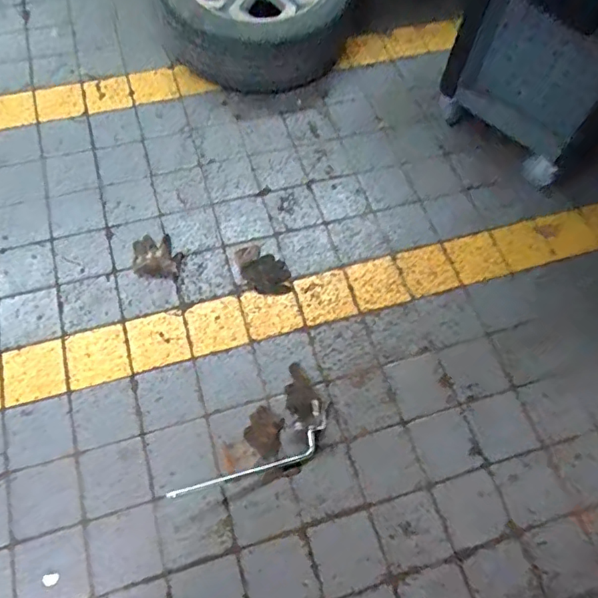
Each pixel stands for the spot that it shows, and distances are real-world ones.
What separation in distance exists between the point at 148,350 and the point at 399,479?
0.708 m

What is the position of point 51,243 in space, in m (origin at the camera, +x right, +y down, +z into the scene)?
(-0.714, -0.160, 1.490)

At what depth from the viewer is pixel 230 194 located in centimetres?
161.3

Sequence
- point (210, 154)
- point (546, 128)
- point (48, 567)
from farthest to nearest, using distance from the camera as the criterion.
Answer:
point (210, 154)
point (546, 128)
point (48, 567)

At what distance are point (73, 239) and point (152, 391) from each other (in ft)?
1.764

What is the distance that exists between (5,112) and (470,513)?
6.180 feet

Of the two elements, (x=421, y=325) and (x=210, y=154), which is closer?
(x=421, y=325)

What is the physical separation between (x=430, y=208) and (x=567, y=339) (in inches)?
22.05

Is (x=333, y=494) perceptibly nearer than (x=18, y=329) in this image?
Yes

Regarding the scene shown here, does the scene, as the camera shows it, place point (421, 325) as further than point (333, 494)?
Yes

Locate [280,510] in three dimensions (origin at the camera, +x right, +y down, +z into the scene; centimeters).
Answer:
(-4.2, 48.5, 118.4)

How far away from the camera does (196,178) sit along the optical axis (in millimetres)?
1615

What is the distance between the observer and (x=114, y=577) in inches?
43.89

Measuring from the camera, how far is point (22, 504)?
1.168 m

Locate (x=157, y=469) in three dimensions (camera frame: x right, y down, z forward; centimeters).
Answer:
(-32.9, 39.6, 120.1)

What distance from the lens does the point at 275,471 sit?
121.5 centimetres

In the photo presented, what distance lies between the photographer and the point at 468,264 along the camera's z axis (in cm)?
149.2

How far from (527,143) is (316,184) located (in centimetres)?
64.1

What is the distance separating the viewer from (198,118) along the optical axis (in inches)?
68.14

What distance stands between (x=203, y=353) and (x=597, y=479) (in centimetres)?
100.3

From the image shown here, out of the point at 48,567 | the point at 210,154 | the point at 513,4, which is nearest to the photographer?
the point at 48,567

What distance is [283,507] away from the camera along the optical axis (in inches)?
46.75

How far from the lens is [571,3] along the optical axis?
1.255 metres
